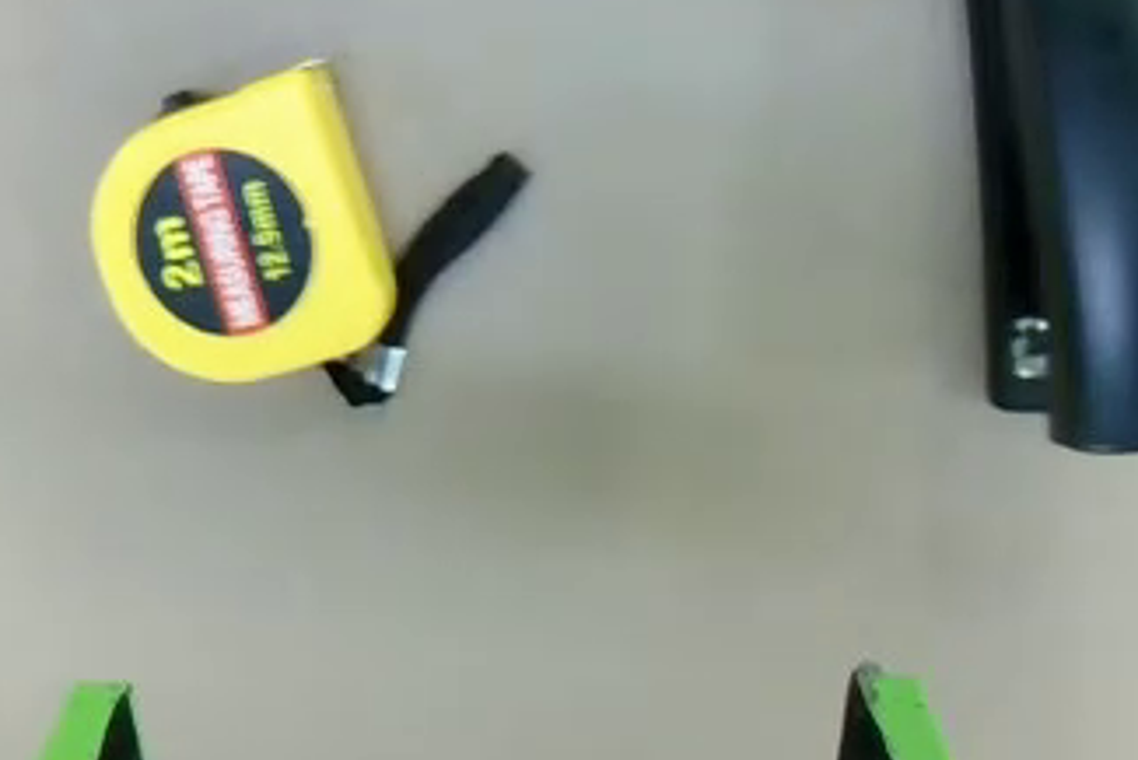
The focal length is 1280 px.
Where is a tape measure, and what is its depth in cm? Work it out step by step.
Position in the image: (236, 218)
Endpoints: (116, 153), (419, 299)
Apparent span = √((419 − 116)² + (299 − 153)²) = 336 px
Real span ≈ 7.1 cm
Depth = focal length × real span / apparent span = 1280 × 7.1 / 336 = 27.0 cm
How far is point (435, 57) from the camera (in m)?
0.262
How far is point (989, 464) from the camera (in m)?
0.272
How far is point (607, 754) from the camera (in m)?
0.304
